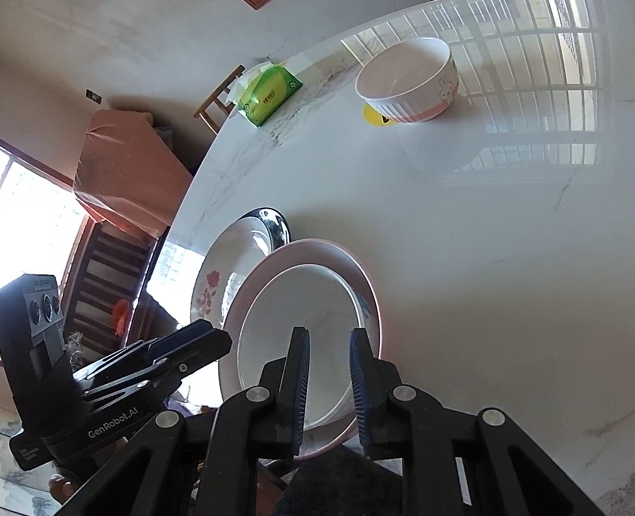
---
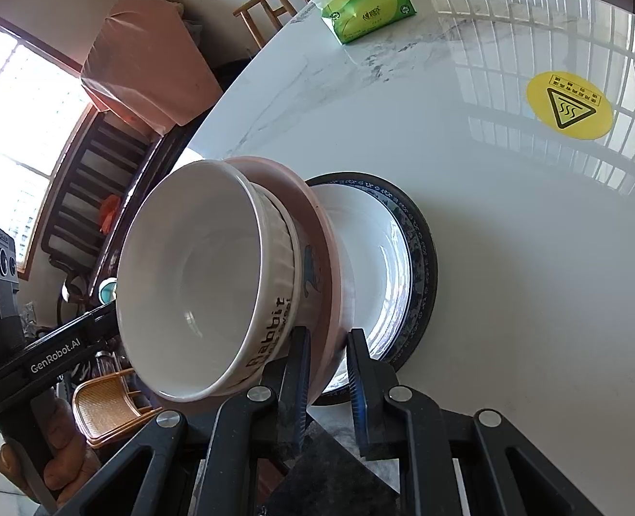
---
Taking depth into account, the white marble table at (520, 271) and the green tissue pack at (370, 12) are 41 cm apart.
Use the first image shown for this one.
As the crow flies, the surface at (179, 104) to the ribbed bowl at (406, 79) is 206 cm.
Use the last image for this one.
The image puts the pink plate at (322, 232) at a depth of 13 cm.
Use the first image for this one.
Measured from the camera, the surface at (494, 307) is 18 cm away.
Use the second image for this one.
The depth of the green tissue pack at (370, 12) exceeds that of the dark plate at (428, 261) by 13 cm.
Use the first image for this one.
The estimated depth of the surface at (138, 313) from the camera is 213 cm.
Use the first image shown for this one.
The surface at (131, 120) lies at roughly 183 cm from the camera.
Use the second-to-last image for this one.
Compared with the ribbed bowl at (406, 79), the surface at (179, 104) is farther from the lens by 149 cm.
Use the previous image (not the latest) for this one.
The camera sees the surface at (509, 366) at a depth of 16 cm.
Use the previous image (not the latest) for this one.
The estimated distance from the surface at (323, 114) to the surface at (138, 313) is 237 cm.
